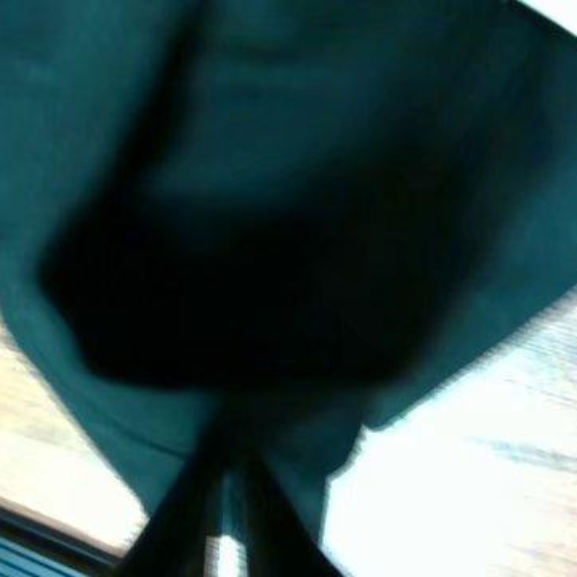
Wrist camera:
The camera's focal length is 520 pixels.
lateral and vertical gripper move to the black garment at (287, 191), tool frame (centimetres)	right 2.1, then up 2.8
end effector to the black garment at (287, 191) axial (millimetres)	101
